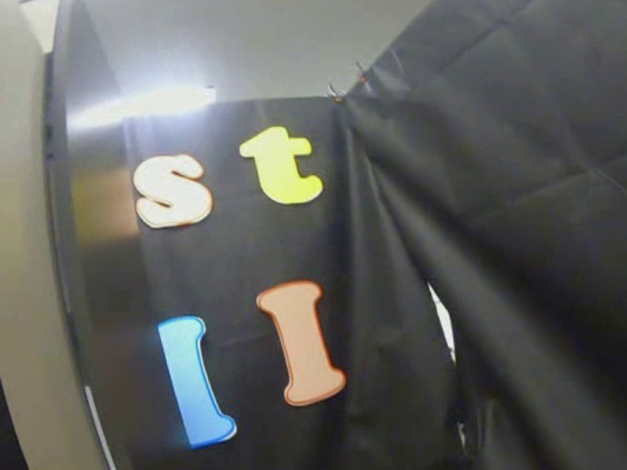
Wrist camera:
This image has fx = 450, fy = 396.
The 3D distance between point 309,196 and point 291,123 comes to 0.31 metres.
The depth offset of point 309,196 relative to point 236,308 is 0.21 metres.
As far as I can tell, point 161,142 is 1.22 metres from the camera.
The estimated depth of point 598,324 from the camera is 0.59 metres.
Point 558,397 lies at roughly 0.66 metres from the camera.
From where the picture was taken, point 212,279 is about 1.04 metres away.
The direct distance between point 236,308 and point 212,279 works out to 0.10 metres.
